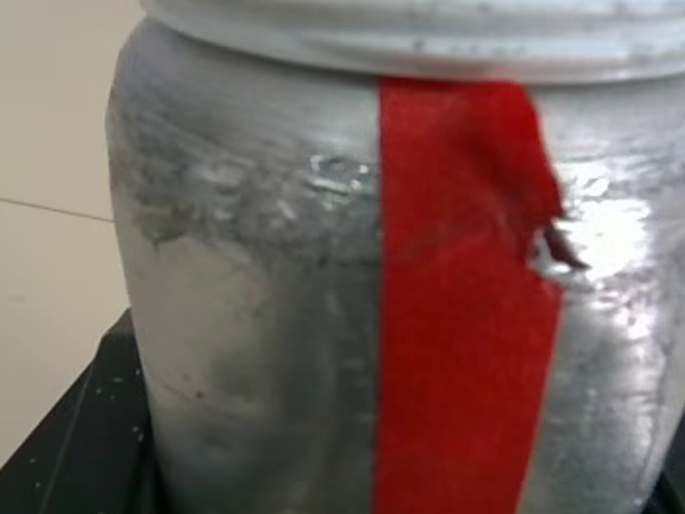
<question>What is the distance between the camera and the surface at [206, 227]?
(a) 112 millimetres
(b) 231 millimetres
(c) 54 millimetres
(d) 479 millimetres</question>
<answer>(c)</answer>
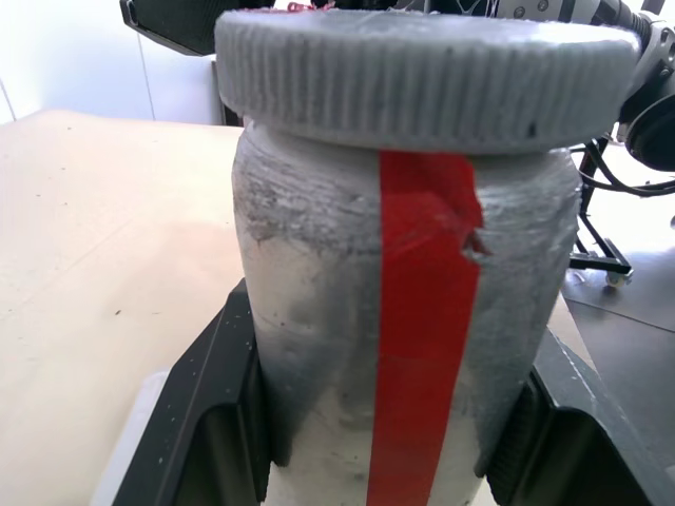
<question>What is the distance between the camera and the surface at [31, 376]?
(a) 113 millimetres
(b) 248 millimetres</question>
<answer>(b)</answer>
